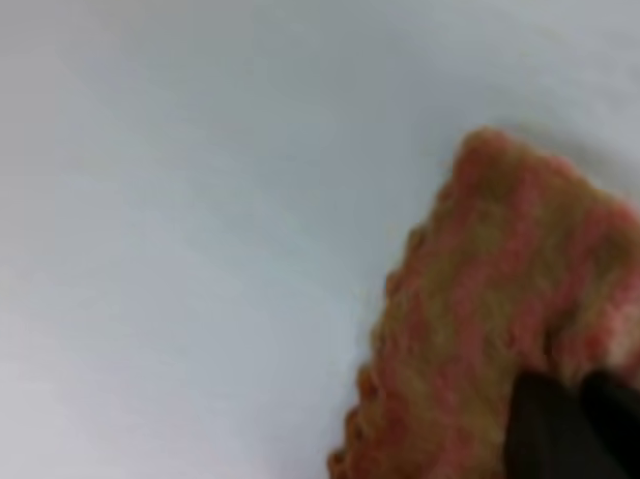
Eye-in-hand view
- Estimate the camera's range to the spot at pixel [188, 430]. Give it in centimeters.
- 18.5 centimeters
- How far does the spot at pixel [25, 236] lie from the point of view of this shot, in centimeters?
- 19.1 centimeters
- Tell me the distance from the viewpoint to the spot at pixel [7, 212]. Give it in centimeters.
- 19.2 centimeters
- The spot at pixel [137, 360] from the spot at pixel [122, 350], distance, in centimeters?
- 0.5 centimeters
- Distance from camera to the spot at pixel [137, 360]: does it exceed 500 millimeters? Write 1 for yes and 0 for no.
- 0
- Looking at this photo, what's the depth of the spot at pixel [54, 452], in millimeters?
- 190 millimeters
